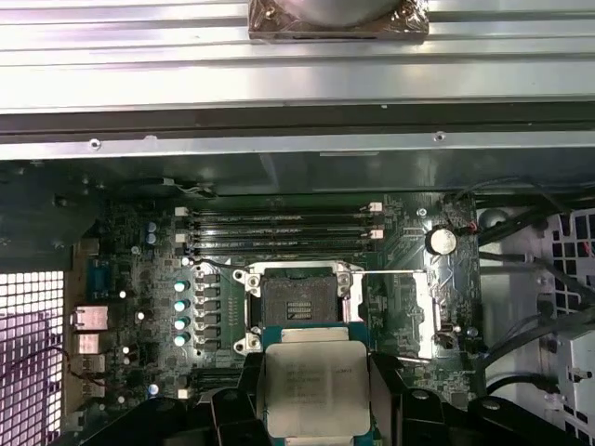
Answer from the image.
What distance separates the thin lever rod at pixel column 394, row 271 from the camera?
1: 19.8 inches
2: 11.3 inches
2
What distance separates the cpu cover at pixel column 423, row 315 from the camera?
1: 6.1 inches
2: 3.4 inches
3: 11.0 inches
3
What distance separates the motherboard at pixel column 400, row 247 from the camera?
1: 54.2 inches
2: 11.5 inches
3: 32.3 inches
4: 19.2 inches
2
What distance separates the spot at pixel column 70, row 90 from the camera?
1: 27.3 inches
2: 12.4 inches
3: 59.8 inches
2
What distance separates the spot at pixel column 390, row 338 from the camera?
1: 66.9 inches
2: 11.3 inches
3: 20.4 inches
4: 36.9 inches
2
